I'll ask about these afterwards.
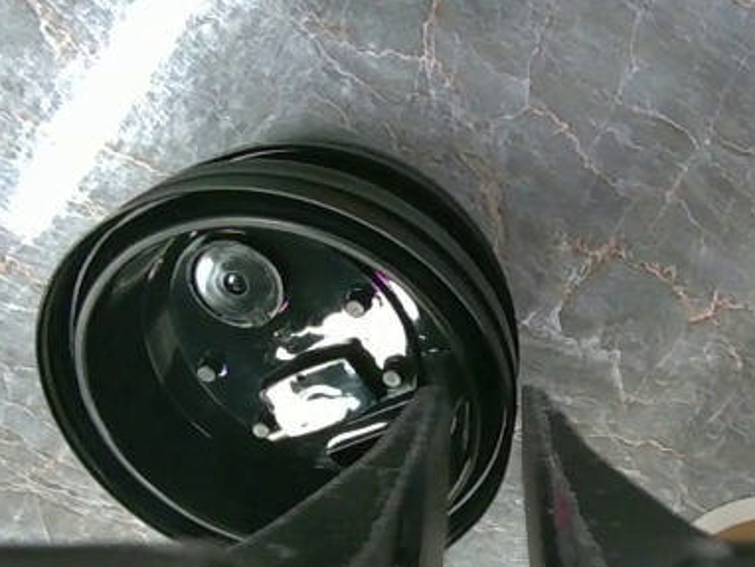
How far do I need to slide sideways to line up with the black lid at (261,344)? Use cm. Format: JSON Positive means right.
{"right_cm": -4.6}

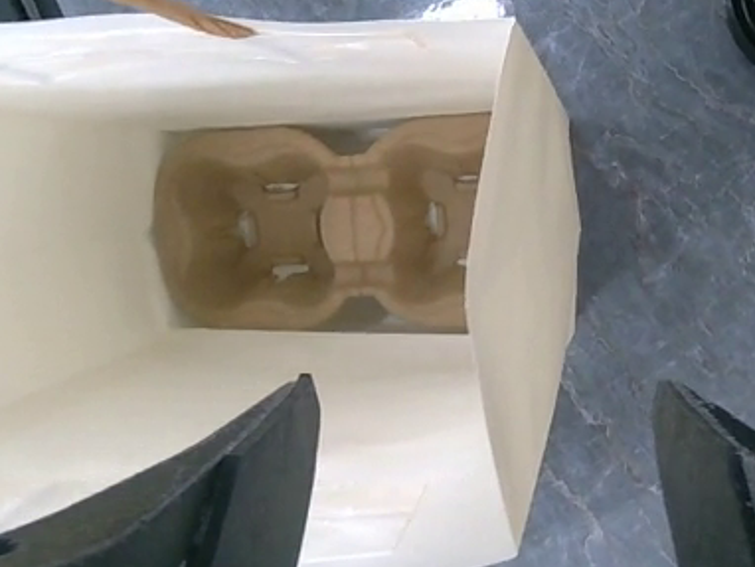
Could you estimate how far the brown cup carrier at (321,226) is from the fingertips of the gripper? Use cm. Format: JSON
{"estimate_cm": 26.3}

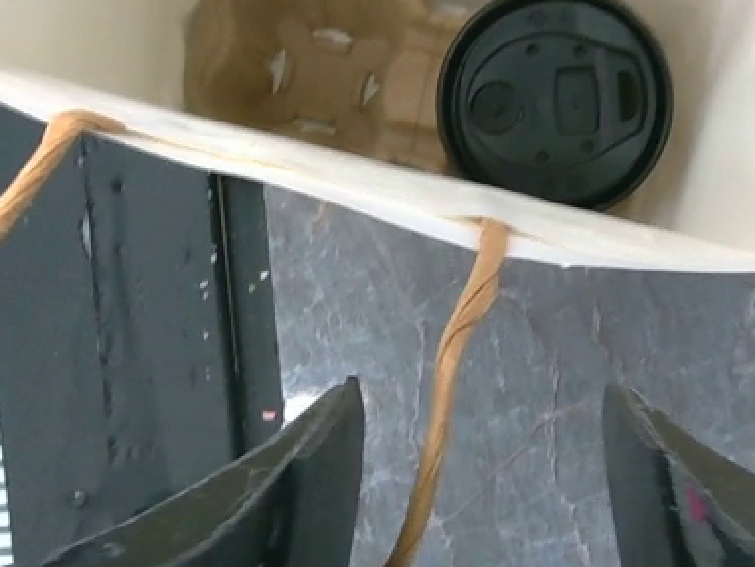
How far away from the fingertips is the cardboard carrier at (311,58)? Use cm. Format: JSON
{"estimate_cm": 29.3}

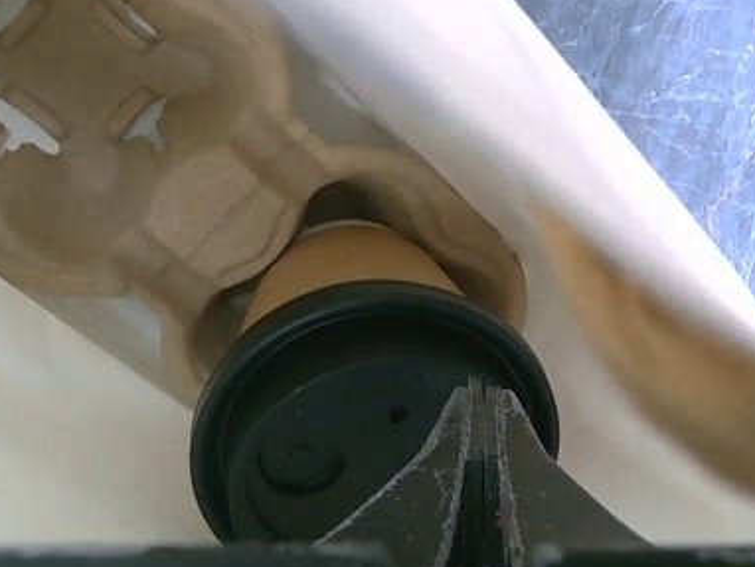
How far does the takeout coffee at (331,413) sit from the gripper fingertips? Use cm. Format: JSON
{"estimate_cm": 4.8}

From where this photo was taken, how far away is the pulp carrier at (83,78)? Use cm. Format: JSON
{"estimate_cm": 23.7}

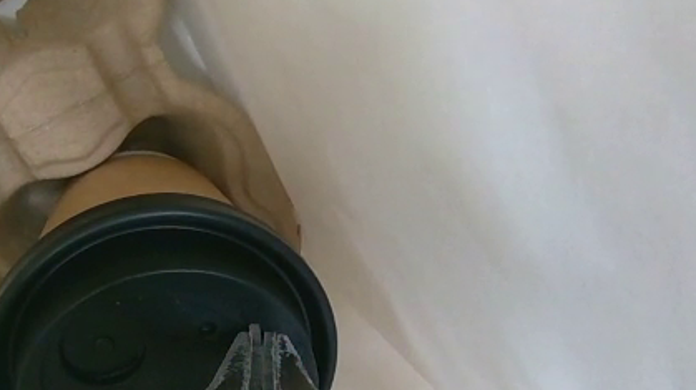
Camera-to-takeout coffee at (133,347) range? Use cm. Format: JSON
{"estimate_cm": 17.2}

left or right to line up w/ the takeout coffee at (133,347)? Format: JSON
{"estimate": "left"}

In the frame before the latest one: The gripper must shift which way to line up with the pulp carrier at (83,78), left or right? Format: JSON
{"estimate": "left"}

